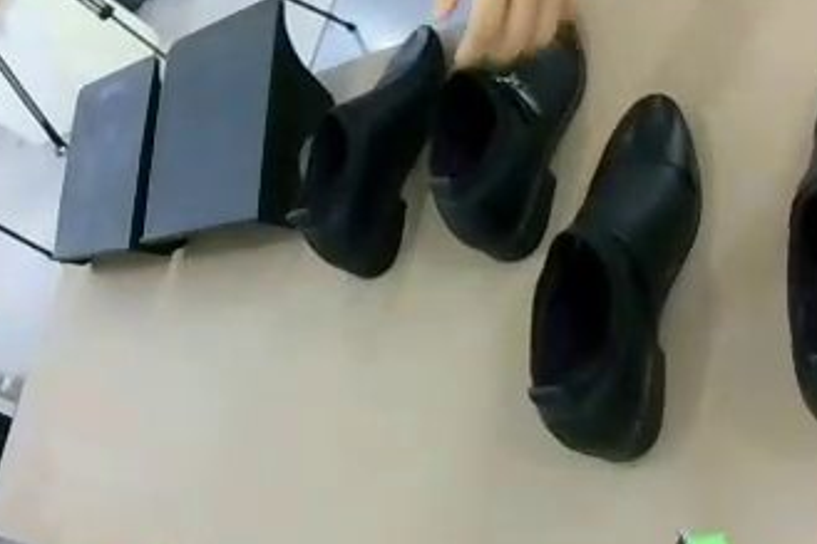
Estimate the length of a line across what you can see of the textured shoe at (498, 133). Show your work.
Actual span ≈ 9.4 cm
Edges: (437, 117), (552, 148)
Span in pixels = √((552 - 437)² + (148 - 117)²) = 119 px
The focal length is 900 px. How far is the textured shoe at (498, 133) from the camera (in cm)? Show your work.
Distance from the camera = focal length · actual span / span in pixels = 900 · 9.4 / 119 = 71.1 cm
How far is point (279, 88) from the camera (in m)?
0.894
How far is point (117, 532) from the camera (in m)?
0.919
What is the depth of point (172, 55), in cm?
103.1
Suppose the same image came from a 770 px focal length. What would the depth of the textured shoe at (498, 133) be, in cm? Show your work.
Distance from the camera = focal length · actual span / span in pixels = 770 · 9.4 / 119 = 60.8 cm
